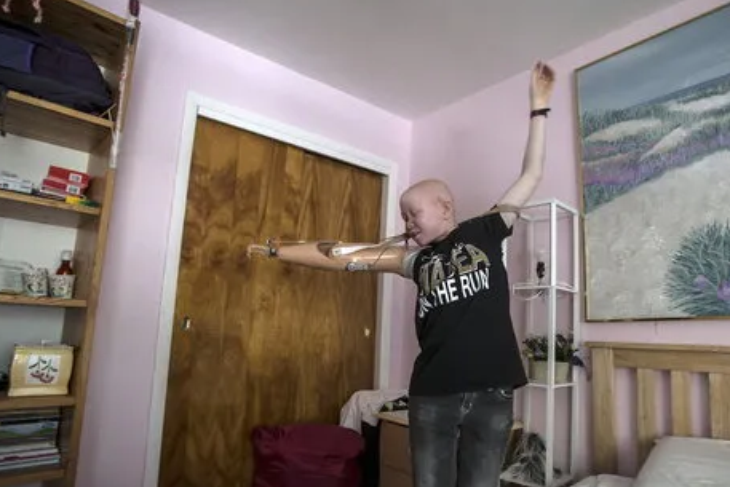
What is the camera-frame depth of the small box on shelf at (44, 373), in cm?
156.5
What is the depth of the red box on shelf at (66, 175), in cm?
175.1
